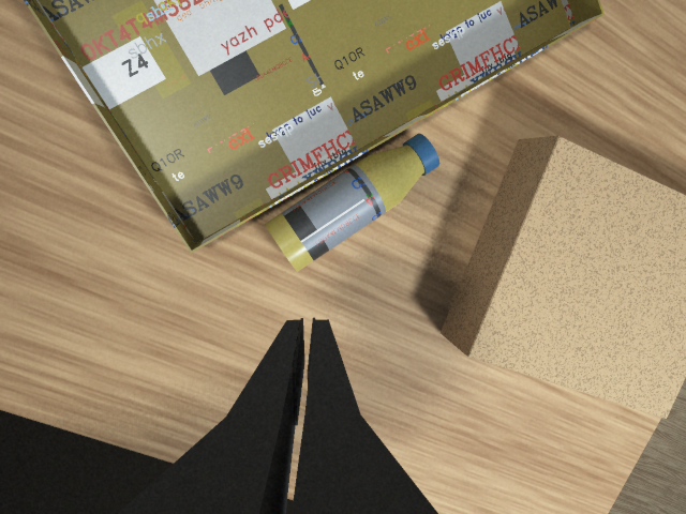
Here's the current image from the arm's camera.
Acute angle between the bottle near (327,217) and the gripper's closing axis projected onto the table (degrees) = 32°
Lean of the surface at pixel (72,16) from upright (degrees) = 90°
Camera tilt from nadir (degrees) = 15°
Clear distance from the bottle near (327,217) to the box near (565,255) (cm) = 7 cm
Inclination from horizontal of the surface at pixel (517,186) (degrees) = 90°
